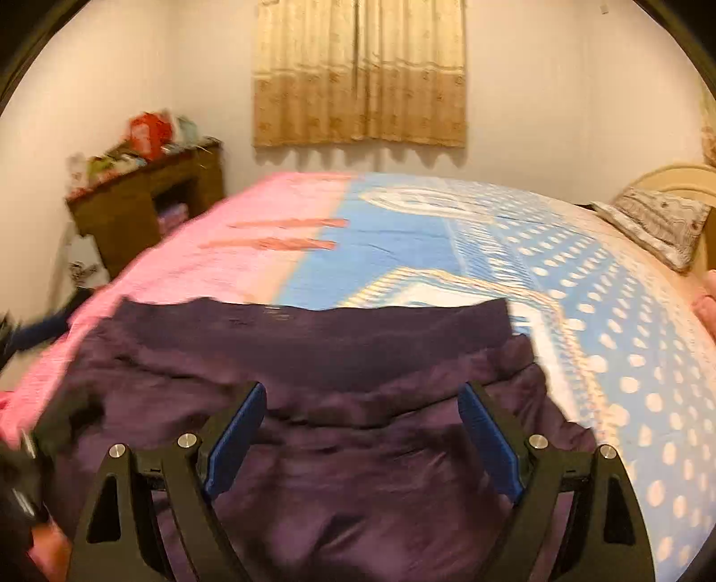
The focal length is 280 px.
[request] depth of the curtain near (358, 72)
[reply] Approx. 49.7 inches.
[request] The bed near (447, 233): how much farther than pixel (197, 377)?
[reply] Approx. 13.3 inches.
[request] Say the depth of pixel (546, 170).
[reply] Approx. 56.8 inches.
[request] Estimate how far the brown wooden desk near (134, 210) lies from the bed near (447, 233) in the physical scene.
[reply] Approx. 60.9 inches.
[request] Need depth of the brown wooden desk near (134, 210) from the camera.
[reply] Approx. 40.9 inches.
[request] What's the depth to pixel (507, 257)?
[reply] Approx. 17.1 inches.
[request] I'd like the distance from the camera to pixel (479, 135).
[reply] Approx. 56.6 inches.
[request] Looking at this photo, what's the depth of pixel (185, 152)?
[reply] Approx. 52.4 inches.
